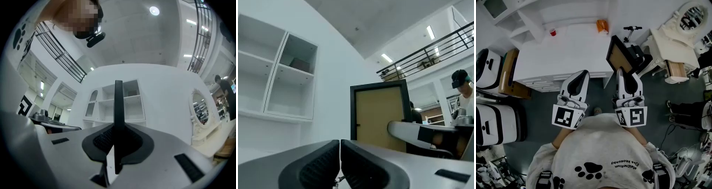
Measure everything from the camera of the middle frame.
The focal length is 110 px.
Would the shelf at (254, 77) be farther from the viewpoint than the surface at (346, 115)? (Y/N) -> N.
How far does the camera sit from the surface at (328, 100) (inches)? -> 44.7 in.
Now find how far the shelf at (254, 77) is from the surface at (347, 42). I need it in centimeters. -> 167.0 cm.
